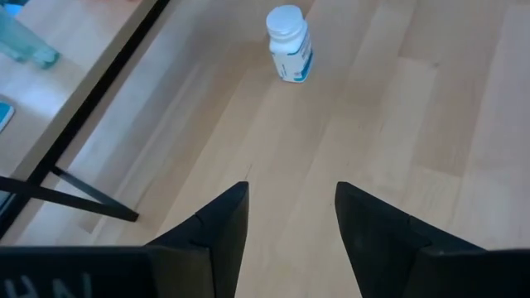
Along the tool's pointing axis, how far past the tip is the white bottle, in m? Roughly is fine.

0.22 m

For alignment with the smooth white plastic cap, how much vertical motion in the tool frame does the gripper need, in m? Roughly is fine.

Up by 0.09 m

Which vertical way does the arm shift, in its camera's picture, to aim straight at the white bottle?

Up

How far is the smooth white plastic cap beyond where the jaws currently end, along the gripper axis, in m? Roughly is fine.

0.22 m

